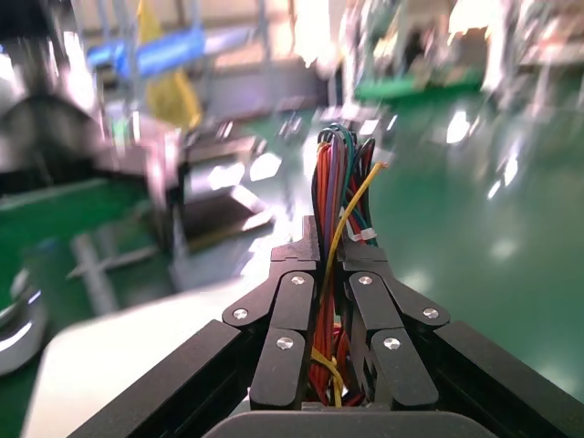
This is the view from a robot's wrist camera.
Query: Between pixel column 488, row 183 and pixel column 63, row 225, what's closest to the camera?
Result: pixel column 63, row 225
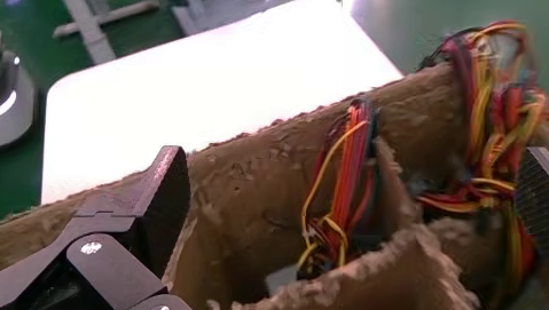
Query: Between pixel column 306, row 18 and pixel column 39, row 104, what's closest to the camera?
Result: pixel column 306, row 18
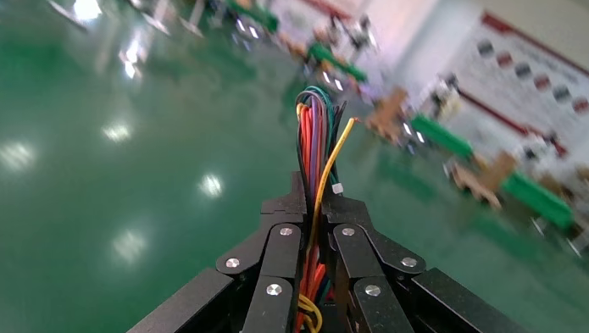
Query: Between pixel column 49, row 91 and pixel column 543, row 199, what's closest to the camera?
Result: pixel column 49, row 91
